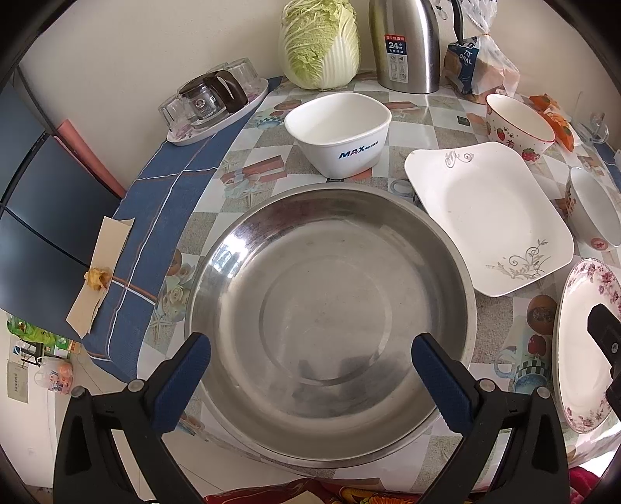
camera depth of pixel (179,212): 303mm
depth reading for pixel (132,276): 281mm
pixel (242,299) z distance from camera: 219mm
deeper object, pixel (333,83) vs pixel (167,355): pixel (333,83)
